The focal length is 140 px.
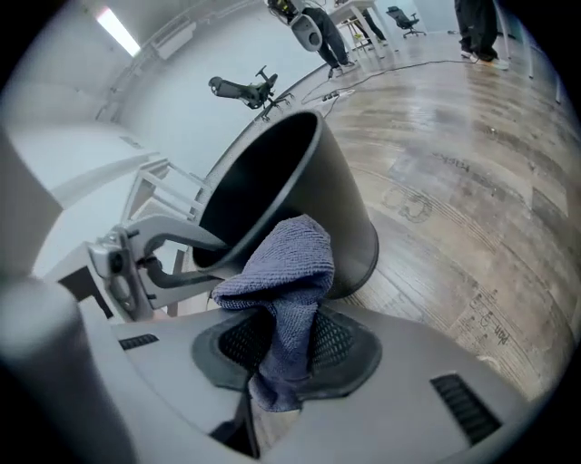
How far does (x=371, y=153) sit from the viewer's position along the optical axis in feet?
1.152

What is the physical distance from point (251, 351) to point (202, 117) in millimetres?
3889

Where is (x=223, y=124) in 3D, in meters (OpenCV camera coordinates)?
(-1.502, -2.459, 2.547)

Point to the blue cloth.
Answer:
(286, 271)

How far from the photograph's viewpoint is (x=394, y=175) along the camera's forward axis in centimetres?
28.0

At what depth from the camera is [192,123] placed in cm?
222.3

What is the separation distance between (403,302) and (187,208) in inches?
104.68

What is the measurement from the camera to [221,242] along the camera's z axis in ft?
0.514

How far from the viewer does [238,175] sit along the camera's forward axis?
225 mm

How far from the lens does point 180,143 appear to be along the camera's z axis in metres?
2.354

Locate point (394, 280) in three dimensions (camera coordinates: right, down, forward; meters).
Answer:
(0.193, 0.092, 0.205)

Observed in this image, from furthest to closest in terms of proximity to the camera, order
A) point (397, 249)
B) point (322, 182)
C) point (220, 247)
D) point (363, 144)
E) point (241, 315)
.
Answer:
point (363, 144) → point (397, 249) → point (220, 247) → point (322, 182) → point (241, 315)

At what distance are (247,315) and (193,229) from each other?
0.118m

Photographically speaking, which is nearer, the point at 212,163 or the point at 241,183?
the point at 241,183

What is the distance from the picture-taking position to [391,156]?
303 mm

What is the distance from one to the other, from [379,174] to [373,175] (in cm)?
1.7

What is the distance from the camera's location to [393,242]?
0.766ft

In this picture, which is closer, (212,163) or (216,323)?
(216,323)
